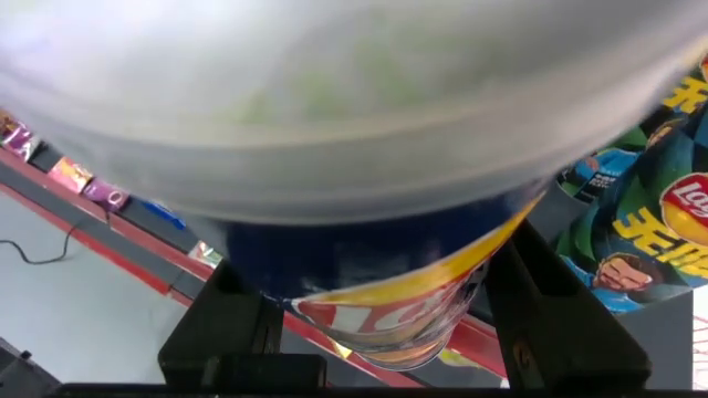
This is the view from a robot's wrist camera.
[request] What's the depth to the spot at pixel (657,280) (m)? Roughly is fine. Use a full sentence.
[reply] Relative to the camera, the spot at pixel (657,280) sits at a depth of 0.18 m.
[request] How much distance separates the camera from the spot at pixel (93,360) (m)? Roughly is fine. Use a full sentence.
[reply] The spot at pixel (93,360) appears at a camera distance of 1.14 m.
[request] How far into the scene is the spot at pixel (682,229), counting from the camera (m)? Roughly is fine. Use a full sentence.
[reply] Looking through the camera, the spot at pixel (682,229) is about 0.16 m away.
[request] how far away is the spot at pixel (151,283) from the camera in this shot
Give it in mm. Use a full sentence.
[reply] From where the picture was taken, the spot at pixel (151,283) is about 1155 mm away.
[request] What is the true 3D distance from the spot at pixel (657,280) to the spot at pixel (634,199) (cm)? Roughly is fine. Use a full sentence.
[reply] Measured in 3D, the distance from the spot at pixel (657,280) to the spot at pixel (634,199) is 4 cm.
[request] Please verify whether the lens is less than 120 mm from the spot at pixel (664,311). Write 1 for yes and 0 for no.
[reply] 0
